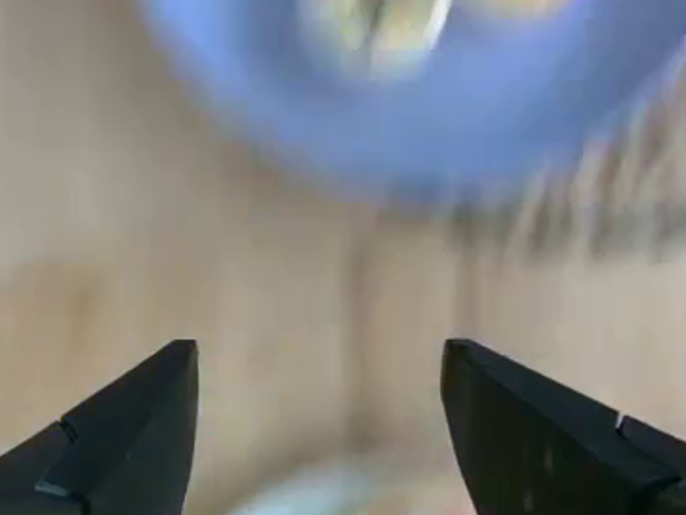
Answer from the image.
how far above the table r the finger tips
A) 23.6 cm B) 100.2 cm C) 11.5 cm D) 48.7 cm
C
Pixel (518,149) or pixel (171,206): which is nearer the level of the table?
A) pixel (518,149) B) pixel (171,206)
B
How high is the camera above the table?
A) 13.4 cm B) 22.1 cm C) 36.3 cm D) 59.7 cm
B
